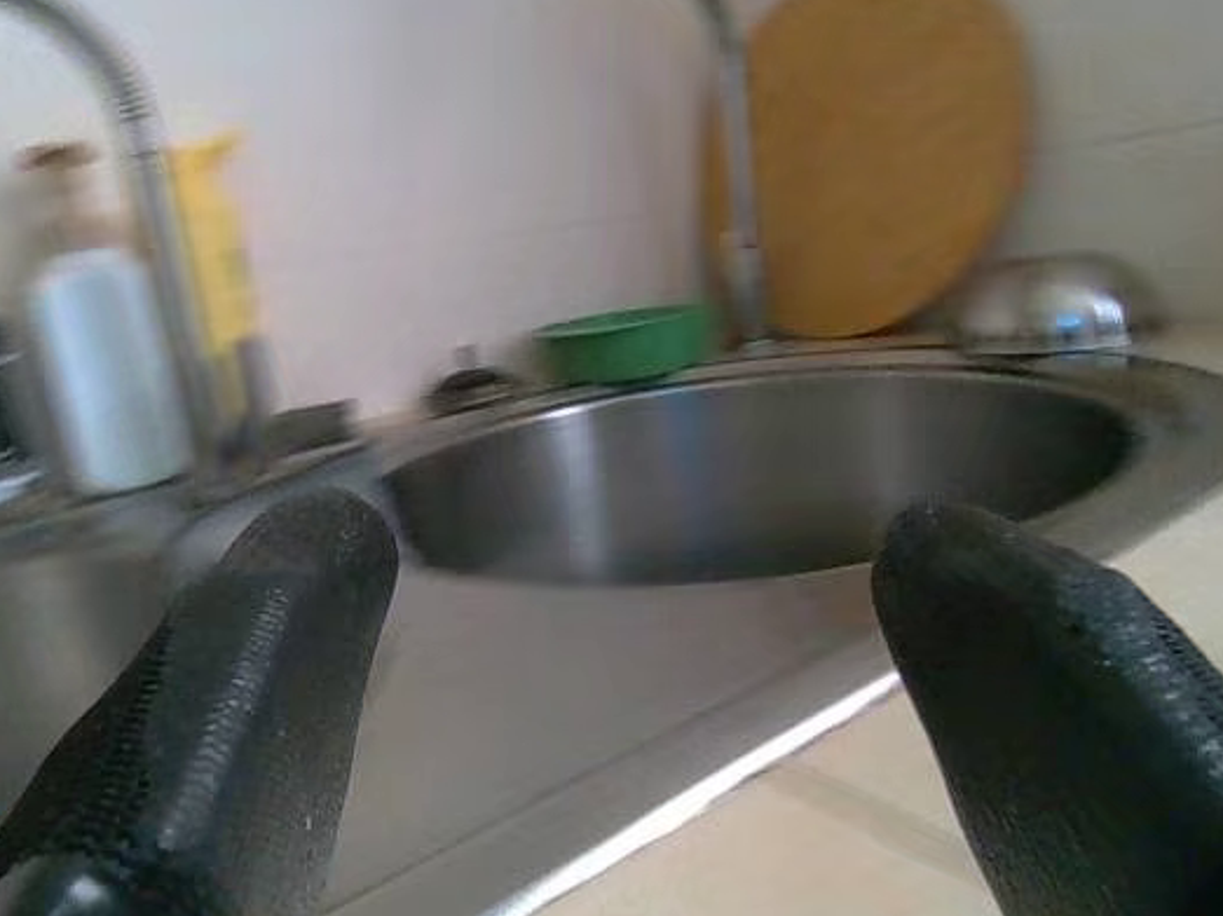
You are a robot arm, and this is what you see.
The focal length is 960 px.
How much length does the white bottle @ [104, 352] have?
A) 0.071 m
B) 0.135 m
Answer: B
